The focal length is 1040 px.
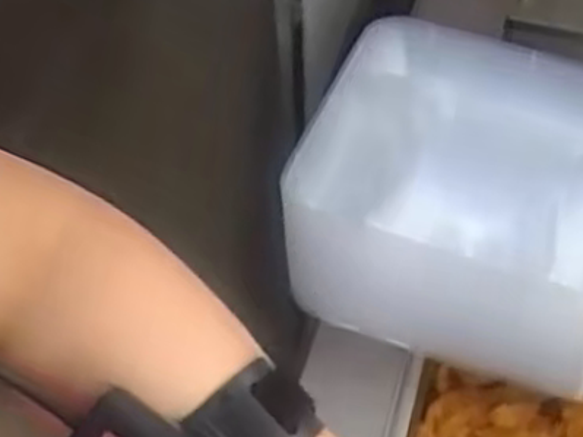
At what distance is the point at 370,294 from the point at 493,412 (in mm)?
143

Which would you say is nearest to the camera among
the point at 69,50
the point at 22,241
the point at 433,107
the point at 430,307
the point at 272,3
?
the point at 22,241

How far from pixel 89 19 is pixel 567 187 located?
430 mm

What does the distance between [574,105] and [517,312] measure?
0.159 metres

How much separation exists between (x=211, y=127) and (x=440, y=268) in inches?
14.33

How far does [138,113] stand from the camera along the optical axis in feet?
2.945

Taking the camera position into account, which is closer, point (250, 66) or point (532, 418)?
point (532, 418)

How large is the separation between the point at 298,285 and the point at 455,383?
159 millimetres

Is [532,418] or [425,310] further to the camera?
[532,418]

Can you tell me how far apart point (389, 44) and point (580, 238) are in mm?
170

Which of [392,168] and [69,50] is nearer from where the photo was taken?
[392,168]

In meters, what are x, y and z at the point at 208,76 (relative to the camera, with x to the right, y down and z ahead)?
(-0.066, -0.114, 0.847)

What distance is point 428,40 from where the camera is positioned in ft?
2.199

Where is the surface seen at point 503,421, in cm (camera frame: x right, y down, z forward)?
(13.8, 13.3, 66.7)

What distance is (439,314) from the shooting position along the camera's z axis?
588 mm

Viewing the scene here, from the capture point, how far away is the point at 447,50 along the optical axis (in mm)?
666

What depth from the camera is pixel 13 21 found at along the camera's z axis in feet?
2.868

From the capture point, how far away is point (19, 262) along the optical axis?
363mm

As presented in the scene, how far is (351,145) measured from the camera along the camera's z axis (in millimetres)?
613

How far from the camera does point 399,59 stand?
2.146 ft

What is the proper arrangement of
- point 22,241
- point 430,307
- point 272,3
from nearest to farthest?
point 22,241
point 430,307
point 272,3

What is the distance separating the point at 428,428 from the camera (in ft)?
2.246

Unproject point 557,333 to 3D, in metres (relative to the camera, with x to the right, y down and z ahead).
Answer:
(0.145, 0.063, 0.555)
